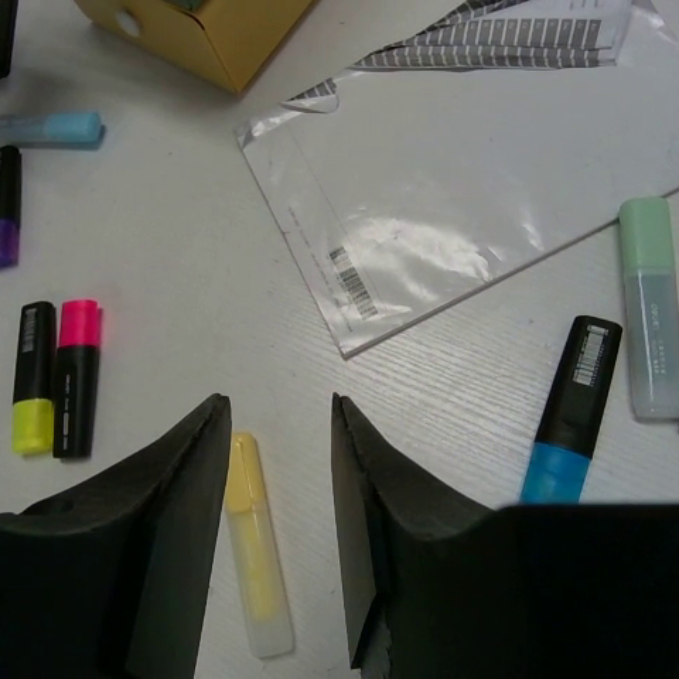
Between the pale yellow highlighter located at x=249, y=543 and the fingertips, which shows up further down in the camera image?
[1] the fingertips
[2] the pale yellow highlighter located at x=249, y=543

[2]

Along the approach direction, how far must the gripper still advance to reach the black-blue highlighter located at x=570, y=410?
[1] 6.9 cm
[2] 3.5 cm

[1]

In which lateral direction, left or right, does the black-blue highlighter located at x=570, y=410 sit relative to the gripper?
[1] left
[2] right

[2]

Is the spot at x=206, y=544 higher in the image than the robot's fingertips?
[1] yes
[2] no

[2]

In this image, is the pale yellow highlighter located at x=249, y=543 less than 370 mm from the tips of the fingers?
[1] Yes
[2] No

[1]

